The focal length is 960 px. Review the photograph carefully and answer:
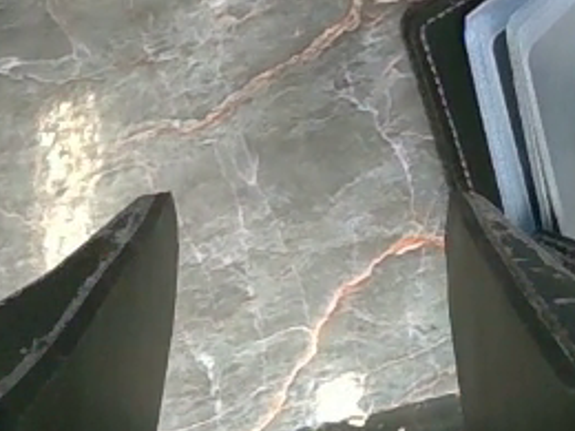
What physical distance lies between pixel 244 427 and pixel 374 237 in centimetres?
5.5

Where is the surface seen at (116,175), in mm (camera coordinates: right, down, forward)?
(-34, -8, 194)

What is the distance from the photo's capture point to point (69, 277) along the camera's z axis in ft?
0.358

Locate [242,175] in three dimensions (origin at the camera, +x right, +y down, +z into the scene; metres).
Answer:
(-0.010, -0.009, 0.209)

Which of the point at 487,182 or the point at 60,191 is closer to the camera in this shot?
the point at 60,191

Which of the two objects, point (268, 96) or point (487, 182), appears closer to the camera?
point (268, 96)

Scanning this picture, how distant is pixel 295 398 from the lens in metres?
0.241

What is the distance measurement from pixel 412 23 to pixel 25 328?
14.2cm

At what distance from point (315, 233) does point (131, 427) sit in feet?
0.379

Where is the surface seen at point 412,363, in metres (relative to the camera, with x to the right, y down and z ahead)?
(0.033, 0.038, 0.257)

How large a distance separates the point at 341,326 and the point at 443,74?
67mm

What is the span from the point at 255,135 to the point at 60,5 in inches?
2.03

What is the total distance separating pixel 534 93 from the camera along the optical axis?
0.223 meters

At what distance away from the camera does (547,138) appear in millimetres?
230

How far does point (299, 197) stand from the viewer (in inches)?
8.60

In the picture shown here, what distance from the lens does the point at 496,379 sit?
0.355ft

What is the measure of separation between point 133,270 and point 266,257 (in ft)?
0.354

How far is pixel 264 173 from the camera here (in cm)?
21.1

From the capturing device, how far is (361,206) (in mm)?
228

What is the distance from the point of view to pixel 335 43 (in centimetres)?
20.7
